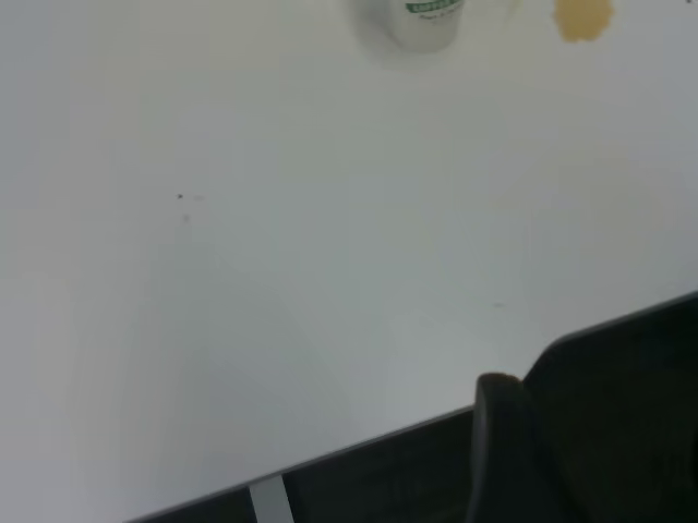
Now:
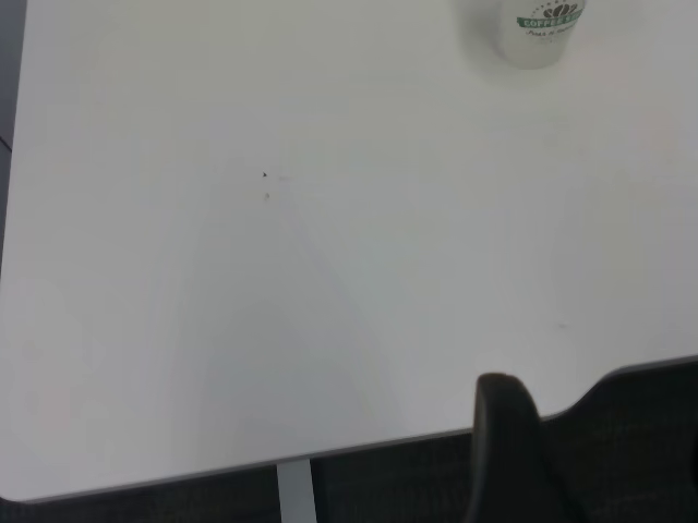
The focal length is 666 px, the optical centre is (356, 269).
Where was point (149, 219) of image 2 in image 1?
[61, 263]
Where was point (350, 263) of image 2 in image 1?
[279, 274]
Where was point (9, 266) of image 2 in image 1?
out of view
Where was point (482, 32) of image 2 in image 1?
[375, 21]
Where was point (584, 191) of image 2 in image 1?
[497, 167]
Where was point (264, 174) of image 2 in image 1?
[178, 196]
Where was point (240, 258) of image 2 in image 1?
[164, 288]
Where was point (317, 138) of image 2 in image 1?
[225, 152]
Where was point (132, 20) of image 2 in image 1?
[10, 56]
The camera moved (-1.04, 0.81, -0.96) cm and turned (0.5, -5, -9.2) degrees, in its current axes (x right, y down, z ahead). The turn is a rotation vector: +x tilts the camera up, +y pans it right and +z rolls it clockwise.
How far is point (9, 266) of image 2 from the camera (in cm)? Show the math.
In image 1: out of view, so can't triangulate
Depth by eye ~ 55.3 cm
